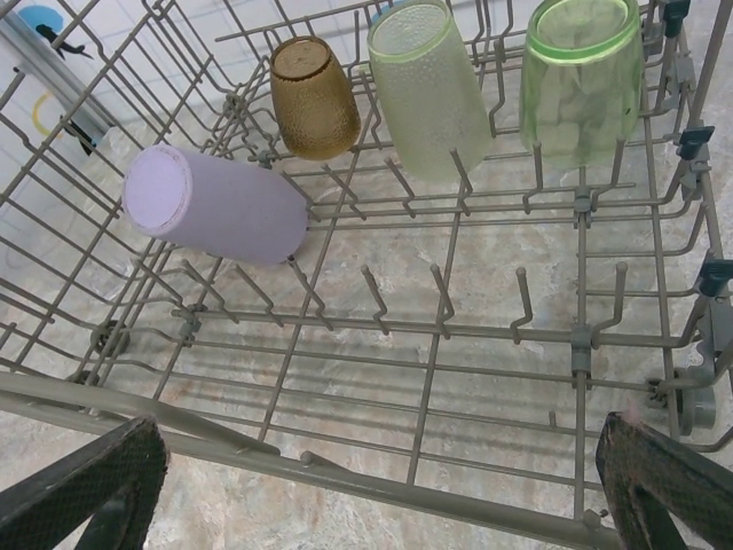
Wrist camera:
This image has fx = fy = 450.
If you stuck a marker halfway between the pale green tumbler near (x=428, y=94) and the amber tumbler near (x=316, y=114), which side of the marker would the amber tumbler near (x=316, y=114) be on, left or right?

Left

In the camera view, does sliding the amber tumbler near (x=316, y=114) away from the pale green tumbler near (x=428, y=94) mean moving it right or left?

Left

